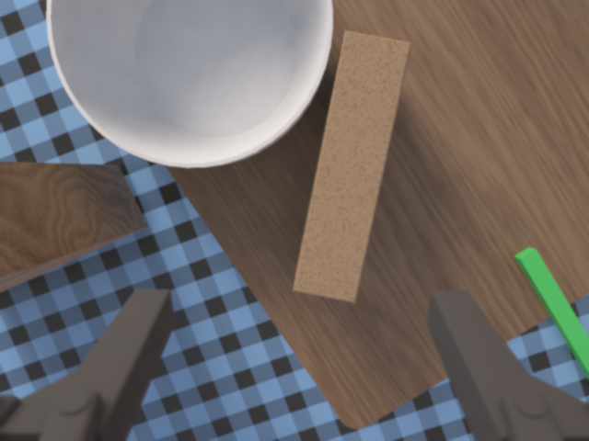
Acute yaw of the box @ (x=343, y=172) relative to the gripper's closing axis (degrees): 79
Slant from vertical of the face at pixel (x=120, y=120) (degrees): 12
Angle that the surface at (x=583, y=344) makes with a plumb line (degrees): 90
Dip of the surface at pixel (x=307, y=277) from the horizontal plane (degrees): 0
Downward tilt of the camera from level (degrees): 83
